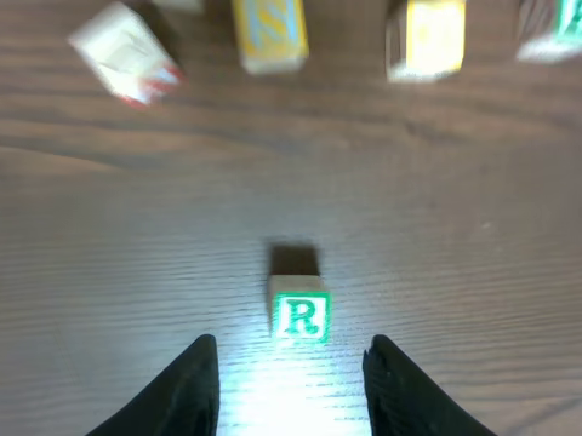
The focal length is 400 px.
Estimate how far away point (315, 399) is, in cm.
24.5
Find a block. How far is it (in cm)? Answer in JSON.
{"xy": [268, 18], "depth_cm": 18.2}
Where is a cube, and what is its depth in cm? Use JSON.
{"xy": [118, 46], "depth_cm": 17.6}
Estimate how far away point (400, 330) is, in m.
0.245
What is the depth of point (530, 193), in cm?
24.3
